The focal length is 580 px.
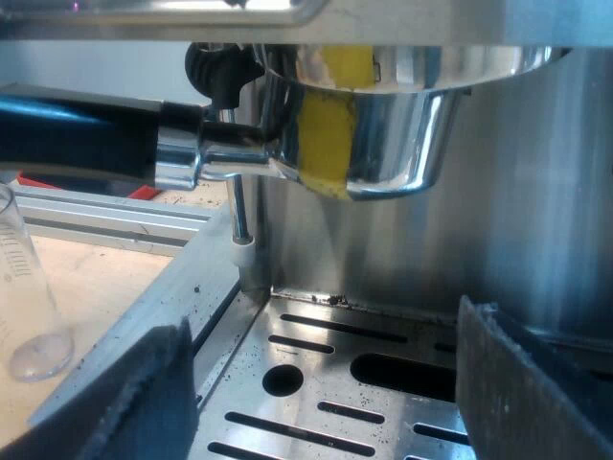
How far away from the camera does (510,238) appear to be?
26.2 cm

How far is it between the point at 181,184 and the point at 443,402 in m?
0.14

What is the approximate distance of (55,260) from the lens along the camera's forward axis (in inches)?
18.44

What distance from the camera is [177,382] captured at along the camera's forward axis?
97mm

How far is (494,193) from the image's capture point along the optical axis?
0.25 m

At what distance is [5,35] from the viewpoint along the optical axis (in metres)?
0.15

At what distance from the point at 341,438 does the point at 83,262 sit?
29.5 centimetres

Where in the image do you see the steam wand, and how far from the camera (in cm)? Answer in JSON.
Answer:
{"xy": [239, 215], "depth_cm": 29.0}

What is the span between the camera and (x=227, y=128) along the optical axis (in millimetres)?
219

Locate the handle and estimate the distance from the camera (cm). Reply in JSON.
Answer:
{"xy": [77, 133], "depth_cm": 20.1}

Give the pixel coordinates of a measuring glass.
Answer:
[25, 298]

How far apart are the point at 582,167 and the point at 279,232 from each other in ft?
0.47

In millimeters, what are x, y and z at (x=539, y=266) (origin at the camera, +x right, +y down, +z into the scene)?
(101, 12, 265)

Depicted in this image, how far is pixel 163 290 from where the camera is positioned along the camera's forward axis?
0.34 metres

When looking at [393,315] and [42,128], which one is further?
[393,315]

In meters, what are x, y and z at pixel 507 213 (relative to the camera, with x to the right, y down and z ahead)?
(0.084, -0.012, 0.257)

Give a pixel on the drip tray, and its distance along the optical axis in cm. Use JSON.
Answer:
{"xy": [316, 384], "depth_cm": 26.3}

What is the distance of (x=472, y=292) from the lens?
0.921 feet

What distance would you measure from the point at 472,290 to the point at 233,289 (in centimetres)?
13.2

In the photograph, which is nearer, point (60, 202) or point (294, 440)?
point (294, 440)

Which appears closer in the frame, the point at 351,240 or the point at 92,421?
the point at 92,421
